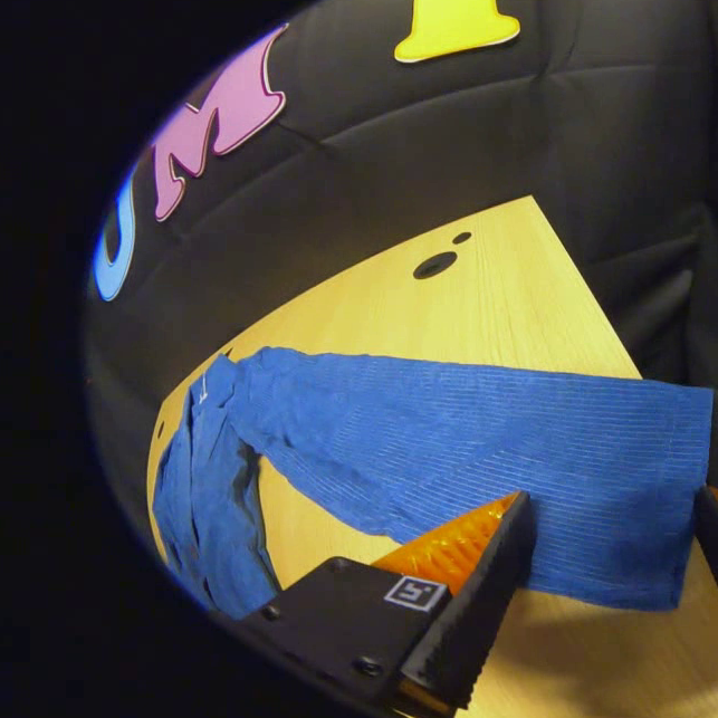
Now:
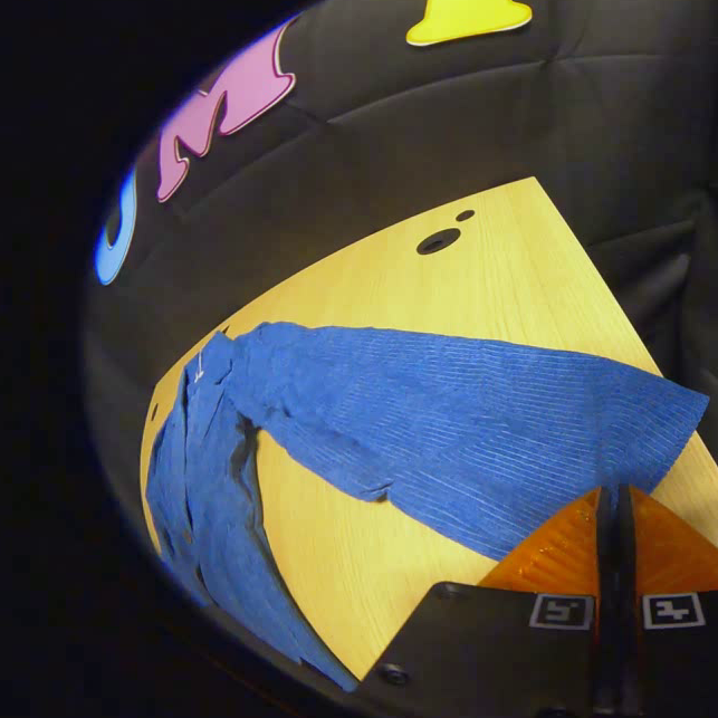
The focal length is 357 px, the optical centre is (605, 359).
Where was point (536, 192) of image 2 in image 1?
[533, 212]
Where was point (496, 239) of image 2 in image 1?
[491, 262]
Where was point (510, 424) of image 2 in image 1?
[501, 460]
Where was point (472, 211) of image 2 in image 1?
[469, 233]
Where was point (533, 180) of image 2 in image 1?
[530, 199]
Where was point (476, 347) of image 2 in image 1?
[468, 377]
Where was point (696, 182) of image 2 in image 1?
[696, 196]
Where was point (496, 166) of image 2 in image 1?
[492, 186]
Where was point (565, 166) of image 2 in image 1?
[562, 184]
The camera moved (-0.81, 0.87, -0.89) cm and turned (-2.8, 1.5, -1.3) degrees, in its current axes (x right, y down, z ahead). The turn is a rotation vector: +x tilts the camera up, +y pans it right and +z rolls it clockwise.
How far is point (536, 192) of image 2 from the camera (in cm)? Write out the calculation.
Same point in image 1: (533, 212)
Lens distortion: too large to triangulate
Depth by eye ≈ 40.1 cm
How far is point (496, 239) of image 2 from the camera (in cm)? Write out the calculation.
Same point in image 1: (491, 262)
Lens distortion: too large to triangulate
Depth by eye ≈ 32.1 cm
